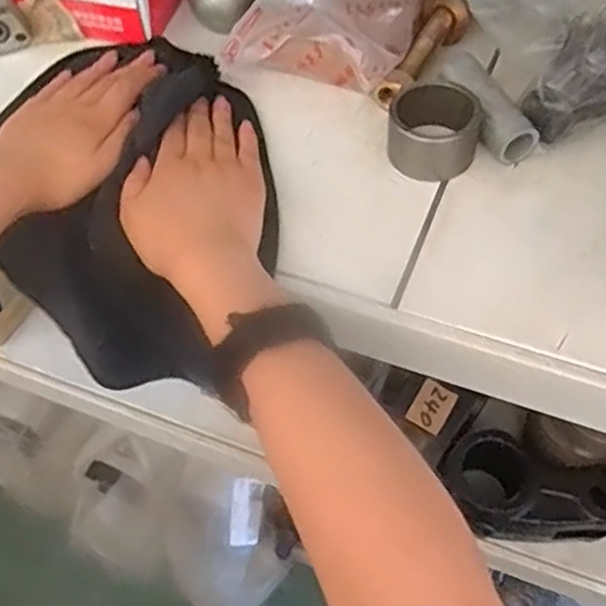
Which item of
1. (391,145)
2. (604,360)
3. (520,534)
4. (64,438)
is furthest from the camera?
(64,438)

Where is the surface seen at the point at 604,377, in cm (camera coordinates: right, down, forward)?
(16.3, 4.0, 36.5)

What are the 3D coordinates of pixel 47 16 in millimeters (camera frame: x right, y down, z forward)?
(-197, -221, 542)

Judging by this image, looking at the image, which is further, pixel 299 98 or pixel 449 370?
pixel 299 98

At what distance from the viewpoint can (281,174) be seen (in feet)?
1.520

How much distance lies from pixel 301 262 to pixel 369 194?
0.071 meters

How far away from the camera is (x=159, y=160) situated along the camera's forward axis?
0.444 m

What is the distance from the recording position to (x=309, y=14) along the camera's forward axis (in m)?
0.471

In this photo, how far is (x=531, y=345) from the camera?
38.2 cm

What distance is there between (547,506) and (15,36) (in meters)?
0.600

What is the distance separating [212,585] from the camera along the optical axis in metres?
0.951

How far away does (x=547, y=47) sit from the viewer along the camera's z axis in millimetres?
461

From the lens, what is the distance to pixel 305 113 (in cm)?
49.6

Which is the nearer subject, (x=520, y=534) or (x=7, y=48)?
(x=7, y=48)

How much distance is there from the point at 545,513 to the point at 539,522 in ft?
0.033

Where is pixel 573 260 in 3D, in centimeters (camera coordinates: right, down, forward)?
(16.6, -2.6, 41.6)

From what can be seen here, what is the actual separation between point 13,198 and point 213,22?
0.222 m

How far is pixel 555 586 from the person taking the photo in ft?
2.199

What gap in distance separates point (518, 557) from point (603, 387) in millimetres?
375

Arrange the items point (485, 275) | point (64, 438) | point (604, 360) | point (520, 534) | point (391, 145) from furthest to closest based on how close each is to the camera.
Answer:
point (64, 438) > point (520, 534) > point (391, 145) > point (485, 275) > point (604, 360)

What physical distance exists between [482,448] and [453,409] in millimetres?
52

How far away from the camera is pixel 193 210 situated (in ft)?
1.340
